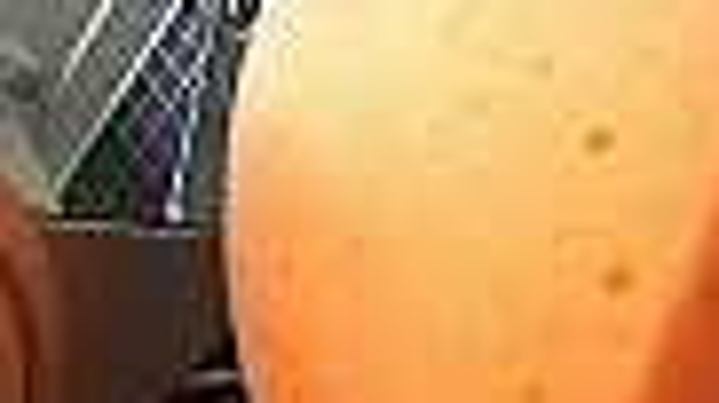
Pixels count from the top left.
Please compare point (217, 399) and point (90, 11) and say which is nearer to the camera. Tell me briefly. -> Should be point (217, 399).
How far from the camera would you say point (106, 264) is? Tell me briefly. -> About 18.9 centimeters.
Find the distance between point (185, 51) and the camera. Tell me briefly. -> The depth is 111.6 centimeters.
